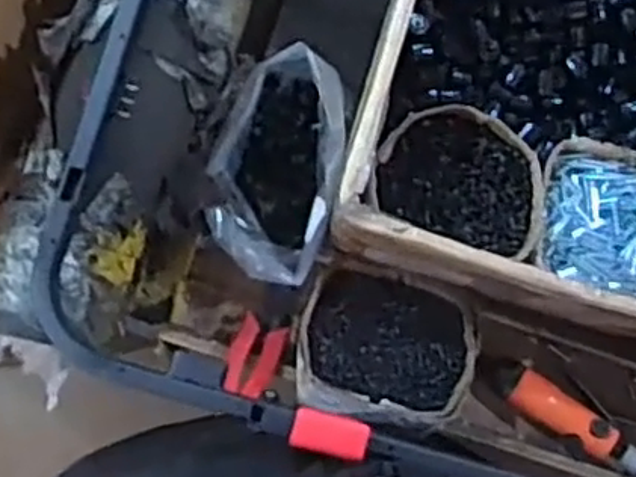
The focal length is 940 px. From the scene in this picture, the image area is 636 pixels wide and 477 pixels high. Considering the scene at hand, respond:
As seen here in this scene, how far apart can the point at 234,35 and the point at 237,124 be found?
92 mm

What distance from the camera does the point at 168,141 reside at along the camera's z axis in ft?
2.605

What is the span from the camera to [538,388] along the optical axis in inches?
36.04

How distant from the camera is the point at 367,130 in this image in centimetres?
76.2

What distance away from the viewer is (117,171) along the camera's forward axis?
0.747 meters

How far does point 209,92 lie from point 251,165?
0.446ft

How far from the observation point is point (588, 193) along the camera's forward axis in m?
0.882

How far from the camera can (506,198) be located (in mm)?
877

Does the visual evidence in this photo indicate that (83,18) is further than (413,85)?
No

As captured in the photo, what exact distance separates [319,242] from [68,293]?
23.6 centimetres

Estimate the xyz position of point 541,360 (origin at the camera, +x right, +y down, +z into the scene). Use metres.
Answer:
(0.234, 0.127, 0.964)

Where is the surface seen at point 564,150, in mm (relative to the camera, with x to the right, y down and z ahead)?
(232, -84, 873)

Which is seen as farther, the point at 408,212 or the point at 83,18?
the point at 408,212

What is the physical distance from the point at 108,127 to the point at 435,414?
38.6 cm

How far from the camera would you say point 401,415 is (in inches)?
33.84

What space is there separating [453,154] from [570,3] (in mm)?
187

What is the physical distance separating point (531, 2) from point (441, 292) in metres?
0.295

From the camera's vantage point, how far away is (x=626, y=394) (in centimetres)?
95.4

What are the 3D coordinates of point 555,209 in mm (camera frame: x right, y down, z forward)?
(223, -28, 870)

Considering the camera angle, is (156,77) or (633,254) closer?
(156,77)

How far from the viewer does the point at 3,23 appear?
80.2 centimetres
